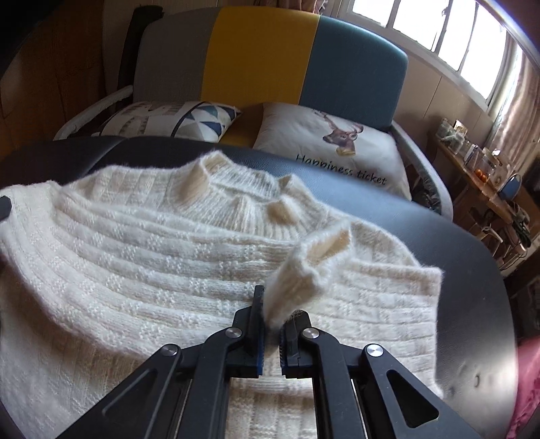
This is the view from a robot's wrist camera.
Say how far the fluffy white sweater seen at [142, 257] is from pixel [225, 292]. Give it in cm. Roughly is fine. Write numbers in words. Seven centimetres
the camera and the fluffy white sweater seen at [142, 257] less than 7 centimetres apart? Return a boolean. False
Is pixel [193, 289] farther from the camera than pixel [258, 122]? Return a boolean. False
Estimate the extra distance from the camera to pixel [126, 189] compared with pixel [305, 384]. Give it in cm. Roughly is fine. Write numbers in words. Eight centimetres
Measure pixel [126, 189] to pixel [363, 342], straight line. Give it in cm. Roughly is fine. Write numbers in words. Twenty-seven centimetres
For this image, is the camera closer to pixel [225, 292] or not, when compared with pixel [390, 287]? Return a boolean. True
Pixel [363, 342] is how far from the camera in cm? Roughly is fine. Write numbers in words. Thirteen centimetres
